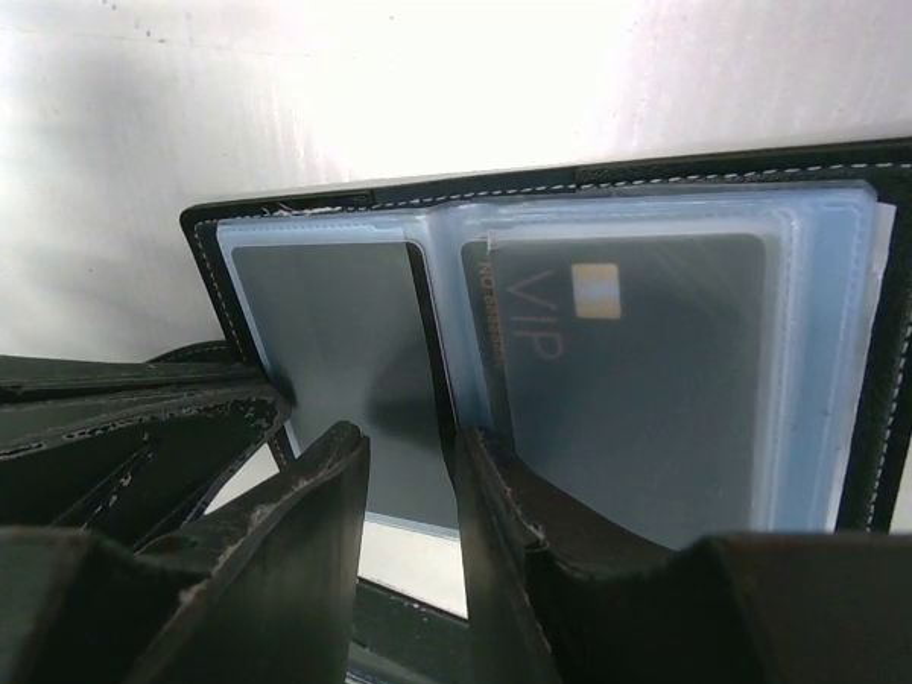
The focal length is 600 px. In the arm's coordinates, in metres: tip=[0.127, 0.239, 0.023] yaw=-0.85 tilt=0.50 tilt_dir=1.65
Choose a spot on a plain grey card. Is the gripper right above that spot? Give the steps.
Plain grey card: at (336, 318)
Going straight down, the gripper lands at: (422, 419)
Offset right in the image ~ -0.023 m
Offset up in the image ~ 0.024 m
Image right, in the arm's axes = (cos(yaw), sin(yaw)) = (cos(-0.85), sin(-0.85)) = (0.660, -0.751)
Image up, in the arm's axes = (-sin(yaw), cos(yaw)) = (0.751, 0.660)
Move = offset right * image right + offset up * image up = -0.023 * (0.660, -0.751) + 0.024 * (0.751, 0.660) = (0.003, 0.033) m
Goal = tip + move = (0.127, 0.239) + (0.003, 0.033) = (0.130, 0.272) m
Distance to move = sqrt(0.003**2 + 0.033**2) = 0.033 m
Lined up (within 0.02 m)? 0.033 >= 0.02, so no
